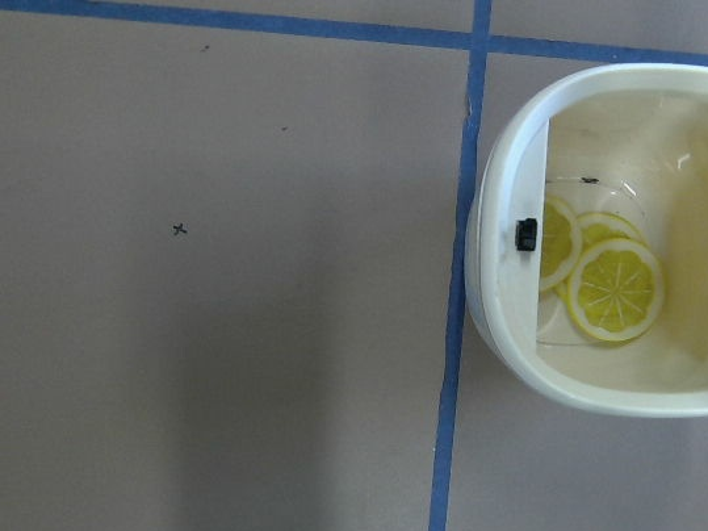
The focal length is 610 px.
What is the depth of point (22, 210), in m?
0.354
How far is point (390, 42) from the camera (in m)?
0.356
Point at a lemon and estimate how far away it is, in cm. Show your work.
Location: (614, 285)
Opposite edges: (615, 238), (615, 341)
Size in the image = 341 - 238 = 103 px
Actual size ~ 6.0 cm
Depth = focal length * actual size / size in the image = 610 * 6.0 / 103 = 35.5 cm
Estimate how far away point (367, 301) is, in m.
0.359
